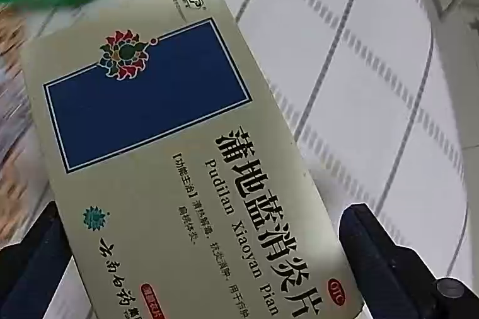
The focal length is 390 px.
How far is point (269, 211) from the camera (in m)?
0.100
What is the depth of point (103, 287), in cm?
9.3
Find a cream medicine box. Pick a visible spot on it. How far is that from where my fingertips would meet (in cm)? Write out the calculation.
Where the fingertips would meet: pixel (211, 208), depth ≈ 12.9 cm
Cream medicine box: pixel (172, 179), depth ≈ 10.4 cm
Forward = object depth - fingertip depth = 10.4 - 12.9 = -2.5 cm
Right of the fingertips ≈ -1.1 cm
Down from the fingertips ≈ -1.5 cm
Straight-line distance = √(forward² + right² + down²) = √((-2.5)² + (-1.1)² + (-1.5)²) = 3.1 cm
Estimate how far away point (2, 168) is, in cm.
22.5
